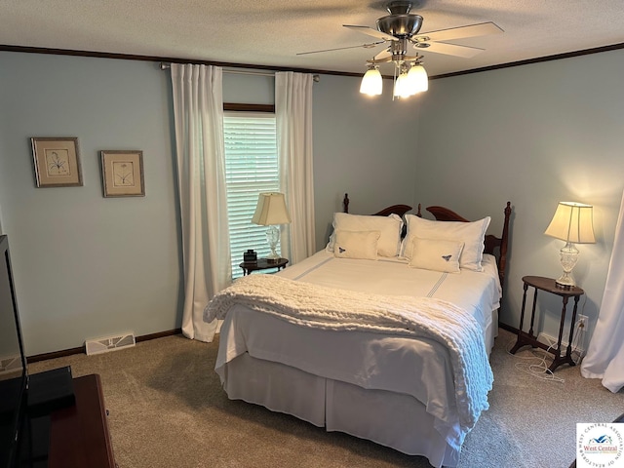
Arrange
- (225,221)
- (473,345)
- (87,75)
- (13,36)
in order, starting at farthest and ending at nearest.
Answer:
(225,221) > (87,75) > (13,36) > (473,345)

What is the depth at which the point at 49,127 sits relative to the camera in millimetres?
3135

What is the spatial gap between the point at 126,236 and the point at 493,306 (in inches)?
121

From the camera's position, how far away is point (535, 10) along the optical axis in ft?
7.02

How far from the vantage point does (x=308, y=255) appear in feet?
13.9

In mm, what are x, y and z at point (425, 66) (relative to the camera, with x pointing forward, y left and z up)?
(3830, -1036, 1525)

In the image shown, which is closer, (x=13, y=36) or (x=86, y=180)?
(x=13, y=36)

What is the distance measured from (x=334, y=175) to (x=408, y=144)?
960mm

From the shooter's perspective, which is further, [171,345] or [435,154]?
[435,154]

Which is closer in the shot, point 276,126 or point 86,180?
point 86,180

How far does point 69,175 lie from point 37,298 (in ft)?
3.27

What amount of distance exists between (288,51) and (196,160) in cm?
118

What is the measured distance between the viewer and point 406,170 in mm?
4684

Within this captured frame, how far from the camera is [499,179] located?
3.88 metres

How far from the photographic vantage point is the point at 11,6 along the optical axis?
207cm

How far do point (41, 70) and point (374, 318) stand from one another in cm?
293

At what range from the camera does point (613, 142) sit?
3.05m

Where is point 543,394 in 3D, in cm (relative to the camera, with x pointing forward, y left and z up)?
(293, -161, -112)

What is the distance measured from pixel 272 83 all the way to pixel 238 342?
2.39 m

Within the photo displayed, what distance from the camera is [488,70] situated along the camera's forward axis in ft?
12.5

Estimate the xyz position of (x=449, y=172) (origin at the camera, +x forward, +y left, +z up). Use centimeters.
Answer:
(434, -143, 64)

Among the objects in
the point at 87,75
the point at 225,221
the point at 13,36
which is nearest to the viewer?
the point at 13,36

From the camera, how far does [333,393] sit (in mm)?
2484
